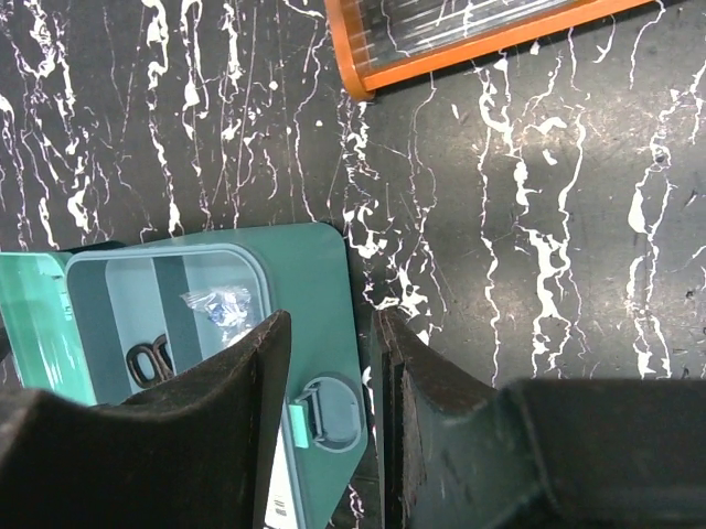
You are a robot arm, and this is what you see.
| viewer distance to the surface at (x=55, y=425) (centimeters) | 3.5 |
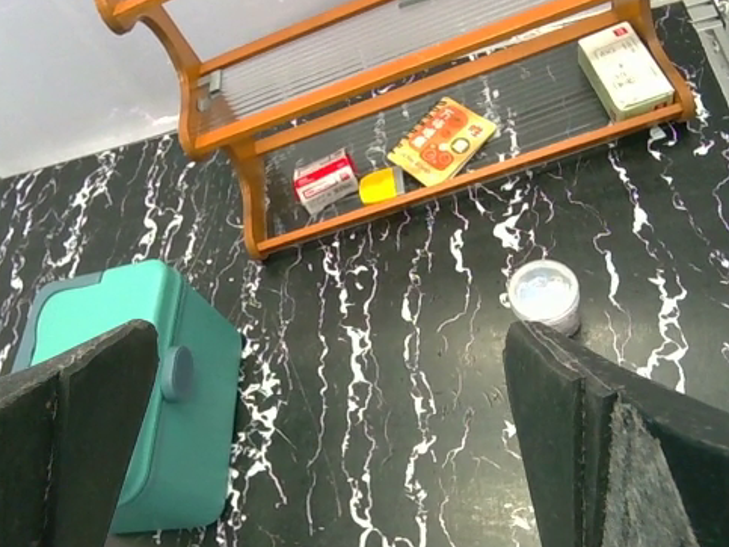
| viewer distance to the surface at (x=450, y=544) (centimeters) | 47.8 |
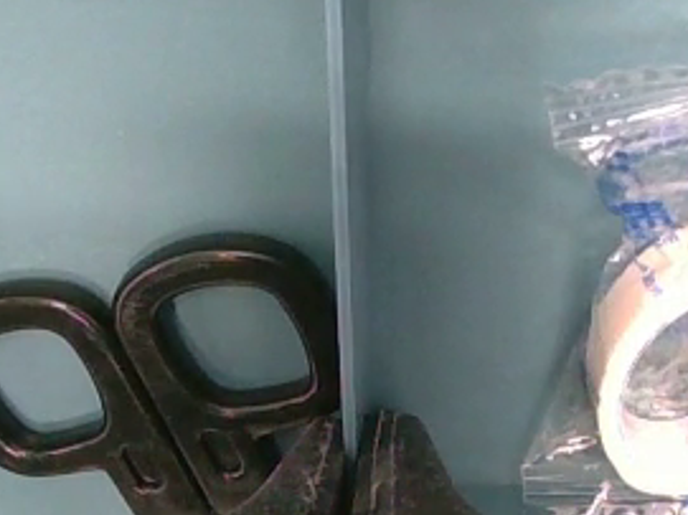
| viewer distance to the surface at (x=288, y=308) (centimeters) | 13.7 |
